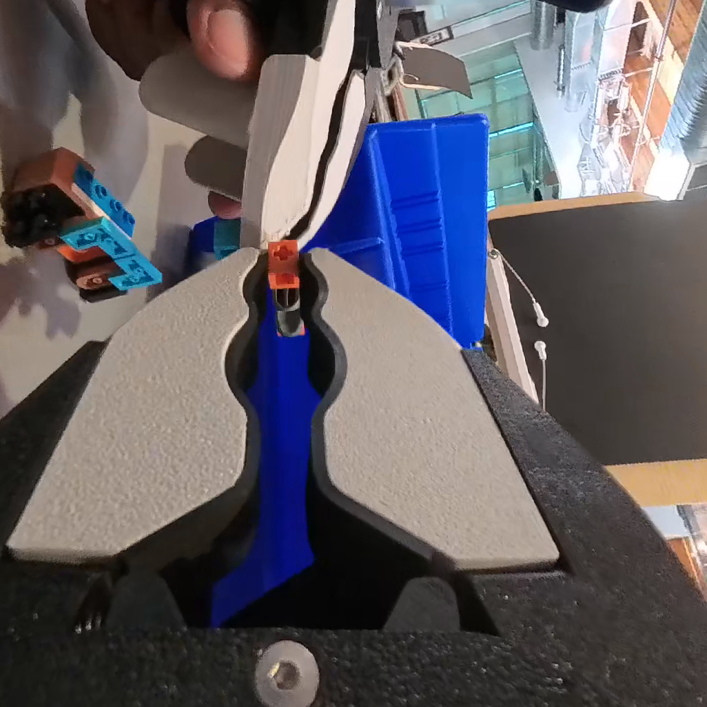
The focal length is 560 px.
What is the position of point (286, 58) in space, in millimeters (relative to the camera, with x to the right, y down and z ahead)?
(-19, -80, 140)

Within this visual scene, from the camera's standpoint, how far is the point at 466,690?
0.180ft

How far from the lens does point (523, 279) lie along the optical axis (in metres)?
0.64

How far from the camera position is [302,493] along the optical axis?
0.645 ft

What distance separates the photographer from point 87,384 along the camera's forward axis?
3.26 inches

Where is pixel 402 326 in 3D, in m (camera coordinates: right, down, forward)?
(0.008, -0.006, 0.103)

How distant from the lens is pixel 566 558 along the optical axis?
7.1 centimetres

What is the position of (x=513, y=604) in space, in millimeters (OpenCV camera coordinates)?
(16, 26, 66)

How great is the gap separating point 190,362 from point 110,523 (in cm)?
3.0

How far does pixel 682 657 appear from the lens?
0.06m

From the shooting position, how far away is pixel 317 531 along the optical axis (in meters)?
0.08

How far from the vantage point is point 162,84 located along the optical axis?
0.504ft

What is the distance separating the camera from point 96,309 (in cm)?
19.4
